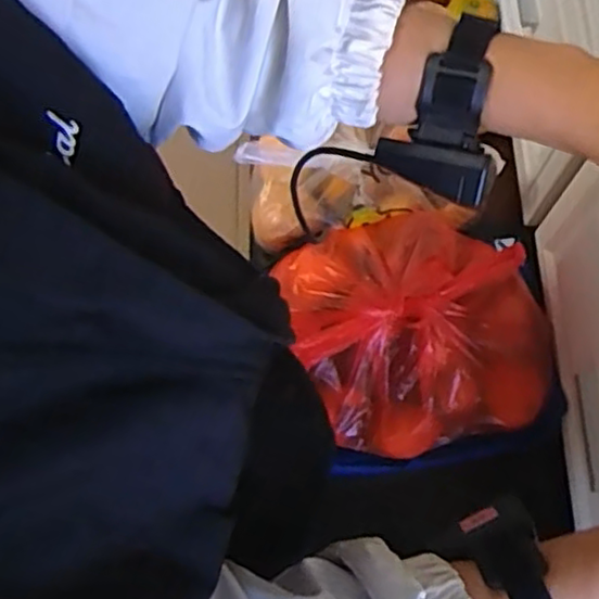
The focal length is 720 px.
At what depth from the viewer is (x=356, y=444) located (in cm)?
70.5

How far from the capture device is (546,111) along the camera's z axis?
15.46 inches

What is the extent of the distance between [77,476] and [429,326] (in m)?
0.446

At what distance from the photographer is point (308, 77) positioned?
0.386 m

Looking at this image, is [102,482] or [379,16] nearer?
[102,482]

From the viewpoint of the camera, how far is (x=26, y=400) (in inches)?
9.37

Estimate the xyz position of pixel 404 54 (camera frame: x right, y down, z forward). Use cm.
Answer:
(5.7, -13.3, 39.7)

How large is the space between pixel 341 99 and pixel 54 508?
270 mm

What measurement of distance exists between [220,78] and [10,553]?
26.6 centimetres

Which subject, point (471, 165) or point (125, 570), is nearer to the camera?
point (125, 570)

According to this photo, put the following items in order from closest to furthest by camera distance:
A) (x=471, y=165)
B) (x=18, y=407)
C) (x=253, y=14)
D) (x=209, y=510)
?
1. (x=18, y=407)
2. (x=209, y=510)
3. (x=253, y=14)
4. (x=471, y=165)

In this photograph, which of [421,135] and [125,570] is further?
[421,135]

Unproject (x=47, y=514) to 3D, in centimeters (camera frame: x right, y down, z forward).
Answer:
(-8.7, 7.5, 24.8)

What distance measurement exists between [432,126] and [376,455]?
15.27 inches

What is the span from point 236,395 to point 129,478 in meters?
0.056

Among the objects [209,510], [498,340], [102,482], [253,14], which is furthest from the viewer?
[498,340]

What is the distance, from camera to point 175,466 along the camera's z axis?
29.9 centimetres

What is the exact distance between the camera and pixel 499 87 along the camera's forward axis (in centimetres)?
39.5

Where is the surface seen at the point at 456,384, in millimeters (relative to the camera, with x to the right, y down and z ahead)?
(145, 79, 663)

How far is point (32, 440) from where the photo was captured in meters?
0.241

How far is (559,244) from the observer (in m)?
0.748

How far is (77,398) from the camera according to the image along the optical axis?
0.843 feet

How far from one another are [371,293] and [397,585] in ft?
1.094
